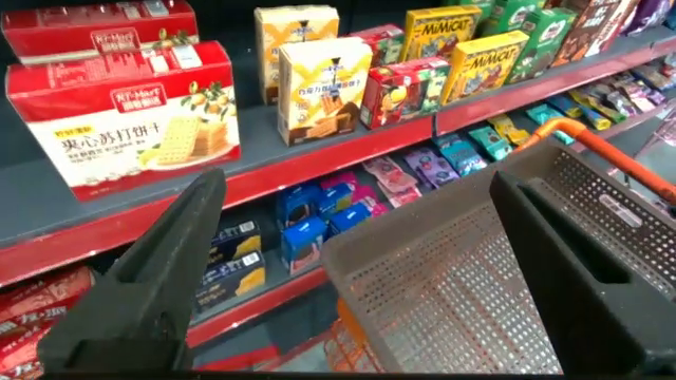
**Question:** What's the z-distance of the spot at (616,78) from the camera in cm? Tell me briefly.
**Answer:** It's roughly 161.2 centimetres from the lens.

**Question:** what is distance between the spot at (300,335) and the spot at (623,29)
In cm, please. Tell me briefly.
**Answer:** My estimate is 133.4 centimetres.

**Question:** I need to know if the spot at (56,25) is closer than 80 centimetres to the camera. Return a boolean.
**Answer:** true

